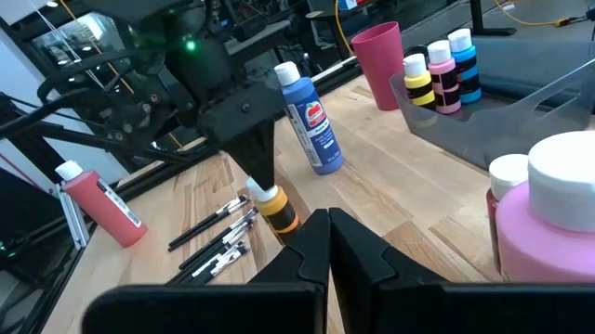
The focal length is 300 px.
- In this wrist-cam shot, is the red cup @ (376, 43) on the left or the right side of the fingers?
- The red cup @ (376, 43)? right.
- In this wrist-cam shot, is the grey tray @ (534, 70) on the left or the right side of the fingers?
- The grey tray @ (534, 70)? right.
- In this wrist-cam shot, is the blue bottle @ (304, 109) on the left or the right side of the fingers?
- The blue bottle @ (304, 109)? left.
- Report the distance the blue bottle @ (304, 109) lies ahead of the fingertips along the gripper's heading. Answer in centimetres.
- Roughly 30.1cm ahead of the tips.
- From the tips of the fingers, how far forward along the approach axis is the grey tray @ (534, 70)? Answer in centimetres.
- Roughly 30.1cm.
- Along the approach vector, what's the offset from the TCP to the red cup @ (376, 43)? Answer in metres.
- Approximately 0.404m.
